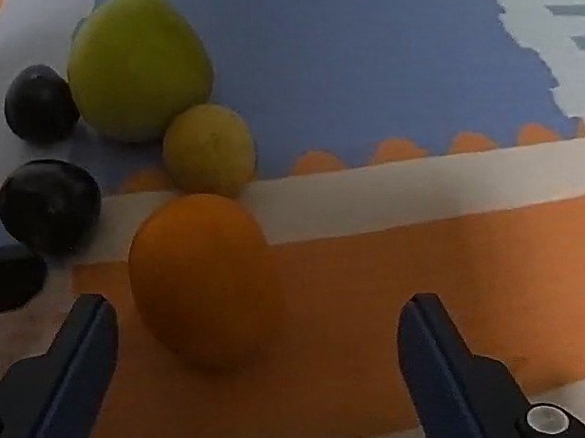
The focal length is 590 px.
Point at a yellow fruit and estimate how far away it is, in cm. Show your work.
Pixel: (208, 146)
Edges: (162, 144), (255, 154)
Apparent size = √((255 - 162)² + (154 - 144)²) = 94 px
Physical size ≈ 2.8 cm
Depth = focal length × physical size / apparent size = 590 × 2.8 / 94 = 17.6 cm
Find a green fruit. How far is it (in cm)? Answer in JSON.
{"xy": [140, 65], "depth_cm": 17.2}
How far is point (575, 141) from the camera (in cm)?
19.5
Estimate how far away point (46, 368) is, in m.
0.087
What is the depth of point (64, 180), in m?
0.160
